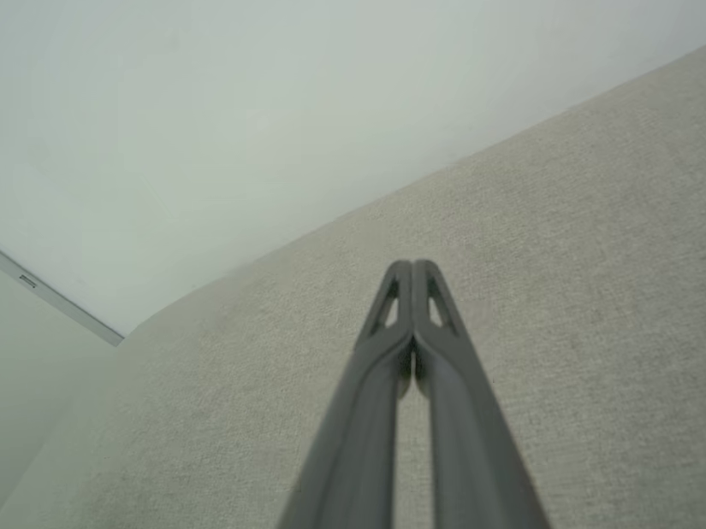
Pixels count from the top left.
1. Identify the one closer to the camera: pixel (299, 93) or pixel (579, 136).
pixel (579, 136)
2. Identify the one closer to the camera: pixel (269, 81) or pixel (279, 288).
pixel (279, 288)
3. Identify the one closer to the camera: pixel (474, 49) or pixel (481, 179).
pixel (481, 179)
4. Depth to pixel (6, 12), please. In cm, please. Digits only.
66.5
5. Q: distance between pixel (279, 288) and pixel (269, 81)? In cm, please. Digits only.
33.9
